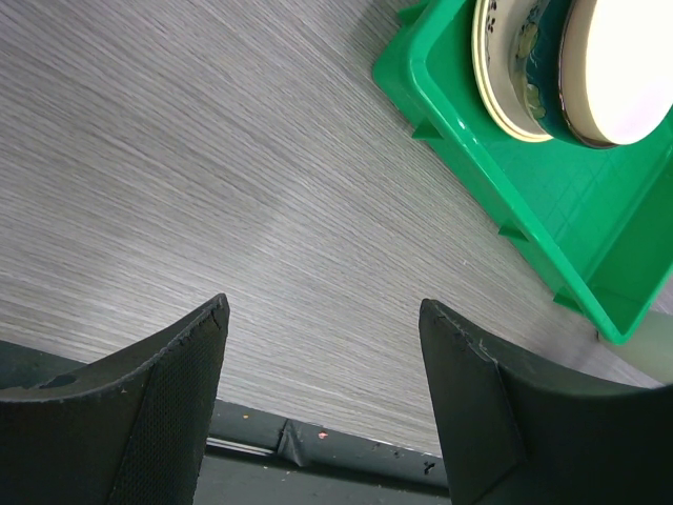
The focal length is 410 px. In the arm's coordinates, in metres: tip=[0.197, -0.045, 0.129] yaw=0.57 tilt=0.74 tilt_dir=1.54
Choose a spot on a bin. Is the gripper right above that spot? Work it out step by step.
Bin: pixel (473, 138)
Where the gripper would land: (238, 234)
Gap right in the picture ≈ 0.123 m
Gap up in the picture ≈ 0.057 m
Picture right, in the arm's axes = (cos(yaw), sin(yaw)) = (cos(0.57), sin(0.57)) = (0.842, 0.540)
Picture up, in the arm's axes = (-sin(yaw), cos(yaw)) = (-0.540, 0.842)
Move = gap right · picture right + gap up · picture up = 0.123 · (0.842, 0.540) + 0.057 · (-0.540, 0.842) = (0.073, 0.114) m
Target = tip + move = (0.197, -0.045) + (0.073, 0.114) = (0.270, 0.069) m
Length of the move = √(0.073² + 0.114²) = 0.135 m
Lined up (within 0.02 m)? 0.135 ≥ 0.02, so no
